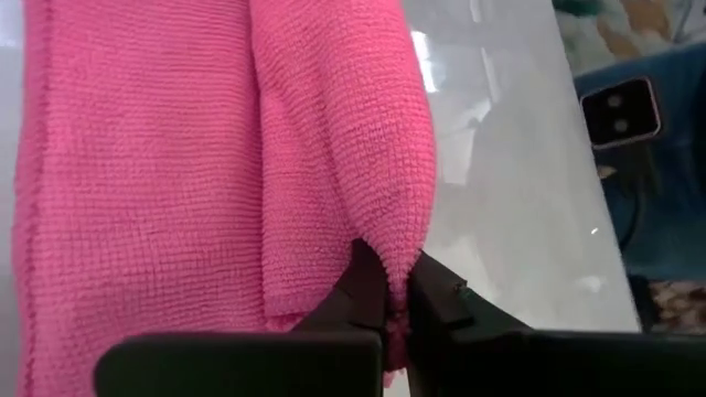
Under 17 centimetres from the camera, pixel (x=319, y=265)?
[1] No
[2] Yes
2
Under 7 centimetres from the camera, pixel (x=205, y=170)?
[1] No
[2] Yes
1
Under 4.6 centimetres from the camera, pixel (x=404, y=108)?
[1] Yes
[2] No
2
Under 20 centimetres from the camera, pixel (x=274, y=142)?
[1] No
[2] Yes
2
Under 20 centimetres from the camera, pixel (x=373, y=145)?
[1] No
[2] Yes
2
Under 10 centimetres from the camera, pixel (x=467, y=83)?
[1] No
[2] Yes
1
camera to pixel (x=405, y=44) distance pls
[1] 2.9 centimetres
[2] 20.3 centimetres
[3] 10.6 centimetres
[4] 5.5 centimetres
3
If you stretched a string from pixel (x=373, y=145) straight to pixel (x=467, y=83), how long would it be?
[1] 14.3 centimetres
[2] 6.5 centimetres
1
